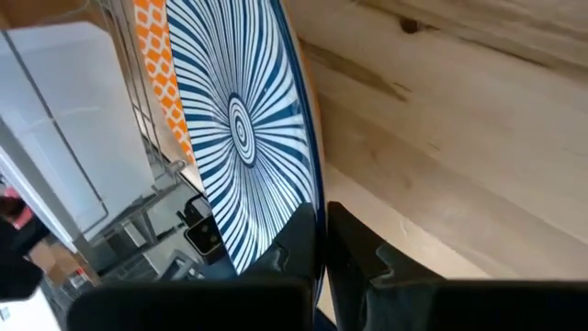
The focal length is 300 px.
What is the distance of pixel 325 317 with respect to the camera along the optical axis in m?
0.317

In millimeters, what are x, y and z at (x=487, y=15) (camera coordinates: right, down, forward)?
(66, -51, 102)

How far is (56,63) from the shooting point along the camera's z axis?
0.200 metres

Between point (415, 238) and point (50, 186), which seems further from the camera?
point (50, 186)

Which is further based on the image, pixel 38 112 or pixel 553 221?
pixel 38 112

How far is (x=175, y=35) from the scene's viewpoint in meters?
0.179

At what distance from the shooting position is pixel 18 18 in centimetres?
26.9

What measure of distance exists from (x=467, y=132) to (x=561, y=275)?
7.1cm

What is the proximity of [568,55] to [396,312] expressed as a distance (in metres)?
0.099

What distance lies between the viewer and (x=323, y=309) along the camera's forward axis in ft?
1.015

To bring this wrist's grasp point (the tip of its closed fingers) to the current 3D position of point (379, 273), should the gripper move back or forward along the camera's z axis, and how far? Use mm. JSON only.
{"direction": "back", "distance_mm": 50}

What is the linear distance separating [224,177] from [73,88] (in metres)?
0.134

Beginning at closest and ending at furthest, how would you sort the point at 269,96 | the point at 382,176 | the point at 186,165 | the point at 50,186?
the point at 269,96 → the point at 382,176 → the point at 50,186 → the point at 186,165

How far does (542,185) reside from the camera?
11.4 cm

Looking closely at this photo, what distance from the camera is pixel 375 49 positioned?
13.6 cm

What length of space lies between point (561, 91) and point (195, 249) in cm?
34.4

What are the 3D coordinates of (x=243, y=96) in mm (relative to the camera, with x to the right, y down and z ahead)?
(-25, -34, 149)

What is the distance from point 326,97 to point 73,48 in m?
0.182

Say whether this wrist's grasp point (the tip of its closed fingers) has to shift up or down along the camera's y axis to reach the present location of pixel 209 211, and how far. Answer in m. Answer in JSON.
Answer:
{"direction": "down", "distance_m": 0.042}

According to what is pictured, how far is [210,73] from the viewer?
168 millimetres

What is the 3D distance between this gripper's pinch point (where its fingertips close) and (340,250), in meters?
0.030

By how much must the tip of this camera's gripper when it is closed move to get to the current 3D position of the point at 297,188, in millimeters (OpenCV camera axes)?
(-9, -8, 24)

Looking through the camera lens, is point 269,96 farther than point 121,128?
No

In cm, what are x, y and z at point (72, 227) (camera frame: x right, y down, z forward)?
(-19.1, 5.4, 25.5)

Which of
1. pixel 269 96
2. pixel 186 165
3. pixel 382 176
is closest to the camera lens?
pixel 269 96

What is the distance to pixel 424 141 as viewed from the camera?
0.140 metres

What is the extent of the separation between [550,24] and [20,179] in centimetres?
29.4
